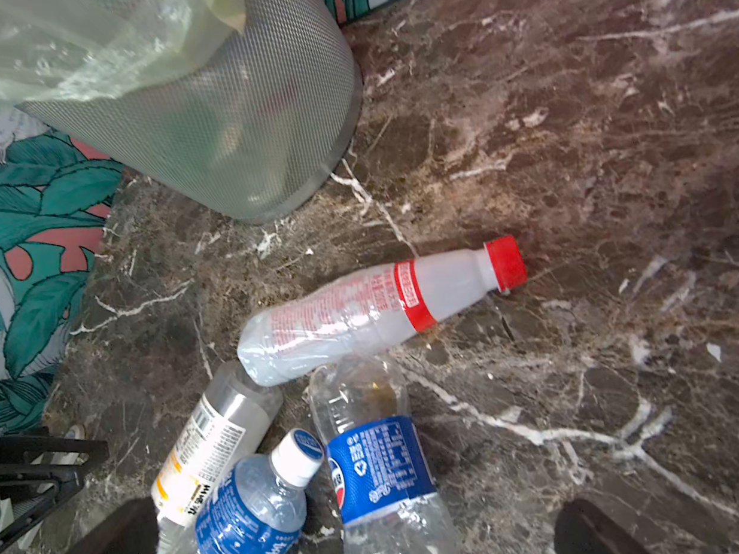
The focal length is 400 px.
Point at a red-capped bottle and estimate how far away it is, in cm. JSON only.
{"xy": [374, 304], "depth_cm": 25.9}
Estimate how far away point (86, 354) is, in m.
0.562
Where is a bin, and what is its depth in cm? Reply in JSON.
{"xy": [219, 106], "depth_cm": 29.6}
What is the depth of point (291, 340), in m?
0.280
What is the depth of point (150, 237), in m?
0.560
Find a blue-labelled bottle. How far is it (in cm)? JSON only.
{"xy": [380, 480], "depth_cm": 21.6}
